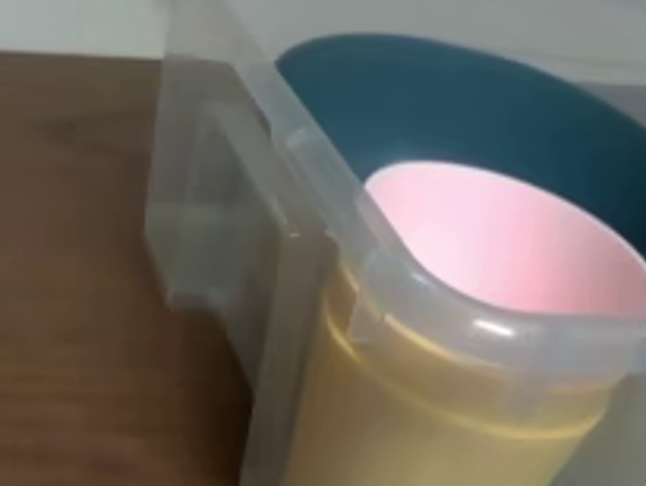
- How much farther off is the spot at (291, 36) than the spot at (127, 424) (centimetres)? A rough figure will do.
- 10cm
- Camera distance of the spot at (426, 307) (centimetres)? A rough figure will do.
- 23cm
- Compute the depth of the spot at (590, 209) in camera coordinates. Give it in centimetres. A rough figure will do.
- 46cm
- Give me the range from the camera to the spot at (329, 52). Give it in centimetres. A rough figure will do.
- 44cm
- Work out how far the spot at (474, 411) is from the camera's viewpoint. Give it in centimetres. A rough figure will do.
- 25cm
- More than 95cm between the camera and the spot at (247, 4)? Reply YES or NO.
- NO
- What's the distance between the spot at (474, 411) and the spot at (291, 36) (centimetres)? A rough figure will do.
- 25cm
